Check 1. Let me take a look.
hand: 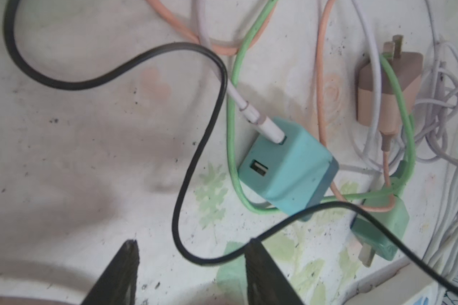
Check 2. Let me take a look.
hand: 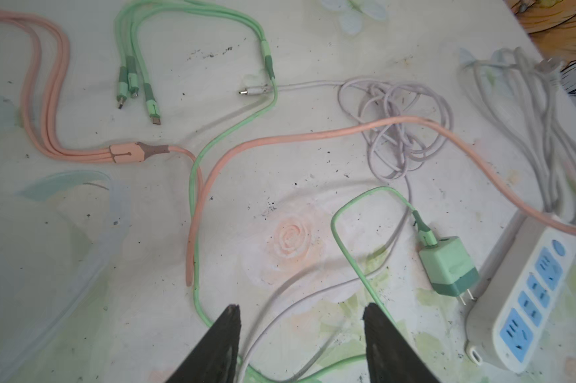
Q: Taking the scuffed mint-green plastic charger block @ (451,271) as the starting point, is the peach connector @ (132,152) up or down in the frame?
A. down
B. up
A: B.
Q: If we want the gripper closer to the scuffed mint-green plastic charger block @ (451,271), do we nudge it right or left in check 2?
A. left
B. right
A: B.
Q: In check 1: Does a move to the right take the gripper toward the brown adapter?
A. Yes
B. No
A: A.
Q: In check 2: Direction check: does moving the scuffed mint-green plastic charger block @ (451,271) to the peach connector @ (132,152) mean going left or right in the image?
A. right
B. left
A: B.
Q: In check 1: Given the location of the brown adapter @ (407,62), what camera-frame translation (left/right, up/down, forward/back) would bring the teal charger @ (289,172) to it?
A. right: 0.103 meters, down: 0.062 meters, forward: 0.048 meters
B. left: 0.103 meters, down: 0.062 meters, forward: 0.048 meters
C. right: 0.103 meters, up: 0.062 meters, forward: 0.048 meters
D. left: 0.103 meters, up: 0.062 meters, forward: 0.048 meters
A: C.
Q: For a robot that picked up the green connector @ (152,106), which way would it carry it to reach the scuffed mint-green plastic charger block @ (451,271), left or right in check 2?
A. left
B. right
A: B.
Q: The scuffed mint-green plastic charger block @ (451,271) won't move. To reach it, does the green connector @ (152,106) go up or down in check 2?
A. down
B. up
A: A.
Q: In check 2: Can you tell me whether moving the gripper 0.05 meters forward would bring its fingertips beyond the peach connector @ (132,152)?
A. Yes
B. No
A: B.
